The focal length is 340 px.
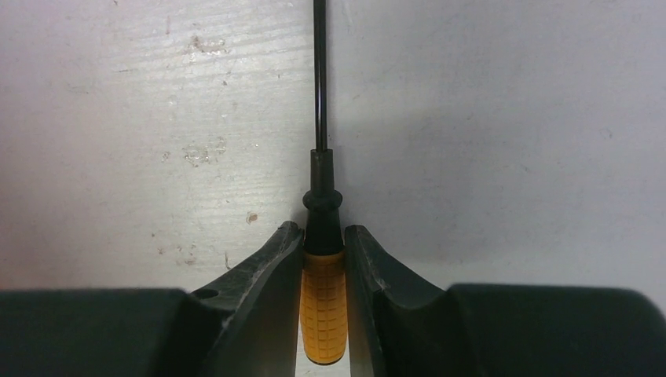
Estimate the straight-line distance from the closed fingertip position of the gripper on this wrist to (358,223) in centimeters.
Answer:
1.6

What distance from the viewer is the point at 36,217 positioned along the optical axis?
0.158m

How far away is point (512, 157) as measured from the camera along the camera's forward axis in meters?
0.137

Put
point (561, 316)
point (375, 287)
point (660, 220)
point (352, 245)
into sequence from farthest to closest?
point (660, 220)
point (352, 245)
point (375, 287)
point (561, 316)

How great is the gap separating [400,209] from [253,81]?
0.263ft

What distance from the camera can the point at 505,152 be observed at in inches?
5.37

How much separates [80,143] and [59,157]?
13 mm

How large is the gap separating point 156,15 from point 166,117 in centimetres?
3.8

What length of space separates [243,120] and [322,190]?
0.042m

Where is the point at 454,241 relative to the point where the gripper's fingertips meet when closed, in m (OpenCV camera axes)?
(0.058, 0.006, 0.002)

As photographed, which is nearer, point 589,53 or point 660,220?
point 589,53

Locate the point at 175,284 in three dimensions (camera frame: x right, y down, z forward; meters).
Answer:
(-0.077, 0.048, 0.168)

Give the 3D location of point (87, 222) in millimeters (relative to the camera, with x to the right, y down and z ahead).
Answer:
(-114, 16, 158)

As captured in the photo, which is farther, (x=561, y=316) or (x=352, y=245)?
(x=352, y=245)

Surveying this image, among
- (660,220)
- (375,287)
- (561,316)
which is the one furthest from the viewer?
(660,220)

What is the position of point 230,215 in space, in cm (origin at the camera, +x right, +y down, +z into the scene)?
(-4.5, 1.2, 15.2)

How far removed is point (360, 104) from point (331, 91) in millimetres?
12

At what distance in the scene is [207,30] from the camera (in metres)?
0.125

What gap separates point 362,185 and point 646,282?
139mm

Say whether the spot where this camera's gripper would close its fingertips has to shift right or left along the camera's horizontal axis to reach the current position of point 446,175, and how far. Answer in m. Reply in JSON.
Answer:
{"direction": "right", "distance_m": 0.051}

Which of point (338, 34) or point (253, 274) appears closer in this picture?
point (253, 274)

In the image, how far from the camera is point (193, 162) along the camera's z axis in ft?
0.474

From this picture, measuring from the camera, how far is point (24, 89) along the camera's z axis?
0.137 metres

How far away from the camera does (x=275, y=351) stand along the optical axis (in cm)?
8.2

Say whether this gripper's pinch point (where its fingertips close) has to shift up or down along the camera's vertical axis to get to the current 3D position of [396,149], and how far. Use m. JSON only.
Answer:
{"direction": "up", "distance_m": 0.034}

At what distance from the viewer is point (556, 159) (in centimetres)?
13.6

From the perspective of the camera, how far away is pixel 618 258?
151mm
